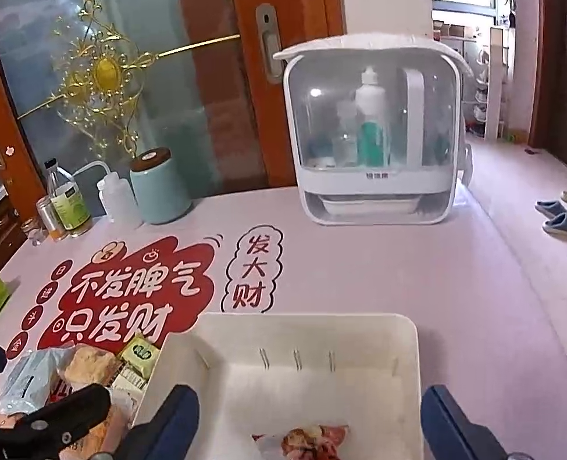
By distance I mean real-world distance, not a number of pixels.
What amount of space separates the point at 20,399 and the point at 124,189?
0.455 m

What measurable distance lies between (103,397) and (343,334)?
242 mm

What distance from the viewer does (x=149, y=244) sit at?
648 millimetres

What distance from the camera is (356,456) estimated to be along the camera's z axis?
0.275 meters

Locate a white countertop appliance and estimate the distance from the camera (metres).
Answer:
[373,132], 0.507 metres

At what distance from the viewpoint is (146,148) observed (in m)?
0.747

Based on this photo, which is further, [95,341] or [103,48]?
[103,48]

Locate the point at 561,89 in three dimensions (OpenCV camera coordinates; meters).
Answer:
(2.192, -1.297, 2.091)

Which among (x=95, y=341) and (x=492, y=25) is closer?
(x=95, y=341)

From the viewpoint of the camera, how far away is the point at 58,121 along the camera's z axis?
27.92 inches

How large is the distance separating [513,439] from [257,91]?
677 millimetres

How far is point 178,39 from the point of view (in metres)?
0.612

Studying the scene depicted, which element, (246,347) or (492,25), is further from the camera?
(492,25)

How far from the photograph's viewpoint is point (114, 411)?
0.323 m

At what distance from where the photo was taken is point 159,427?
0.084m

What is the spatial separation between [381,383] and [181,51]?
26.42 inches

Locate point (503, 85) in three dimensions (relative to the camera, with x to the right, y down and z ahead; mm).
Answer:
(1834, -1357, 2480)

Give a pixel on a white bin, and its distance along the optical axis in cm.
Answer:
(216, 348), 37.3 cm

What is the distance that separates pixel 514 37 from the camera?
7.117 feet
